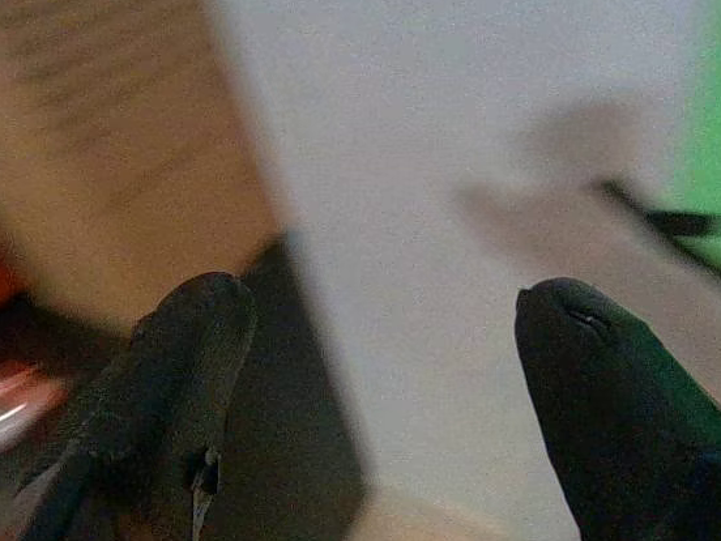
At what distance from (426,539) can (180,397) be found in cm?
85.9

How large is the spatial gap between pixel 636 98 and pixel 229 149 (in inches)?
11.52

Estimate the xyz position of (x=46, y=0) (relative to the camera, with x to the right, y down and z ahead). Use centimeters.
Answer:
(-17.1, -14.7, 28.1)

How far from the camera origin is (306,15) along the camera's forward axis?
346 mm

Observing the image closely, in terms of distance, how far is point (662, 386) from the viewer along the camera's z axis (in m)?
0.07

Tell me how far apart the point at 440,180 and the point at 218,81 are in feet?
0.61

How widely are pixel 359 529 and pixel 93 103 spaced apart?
753 millimetres

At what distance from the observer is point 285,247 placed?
52.9 cm

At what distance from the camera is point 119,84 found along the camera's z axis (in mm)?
330

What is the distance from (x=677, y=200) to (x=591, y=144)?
5.8 centimetres

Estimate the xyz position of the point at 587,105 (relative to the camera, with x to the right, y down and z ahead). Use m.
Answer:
(0.128, -0.094, 0.303)

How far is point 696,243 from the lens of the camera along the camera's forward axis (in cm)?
32.0

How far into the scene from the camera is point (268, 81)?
0.40m

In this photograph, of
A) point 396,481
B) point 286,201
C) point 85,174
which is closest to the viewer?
point 85,174

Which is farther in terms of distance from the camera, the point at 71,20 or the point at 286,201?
the point at 286,201

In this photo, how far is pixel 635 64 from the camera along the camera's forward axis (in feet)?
0.91

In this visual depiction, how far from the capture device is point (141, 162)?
0.36 m

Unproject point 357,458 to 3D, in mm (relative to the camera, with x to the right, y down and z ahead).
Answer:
(-6, 291, 829)

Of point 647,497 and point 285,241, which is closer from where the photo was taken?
point 647,497

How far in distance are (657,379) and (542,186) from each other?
304 millimetres

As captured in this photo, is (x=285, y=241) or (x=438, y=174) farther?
(x=285, y=241)

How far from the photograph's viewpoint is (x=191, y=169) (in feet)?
1.30

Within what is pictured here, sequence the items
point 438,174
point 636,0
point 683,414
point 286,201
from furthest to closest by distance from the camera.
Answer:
point 286,201, point 438,174, point 636,0, point 683,414
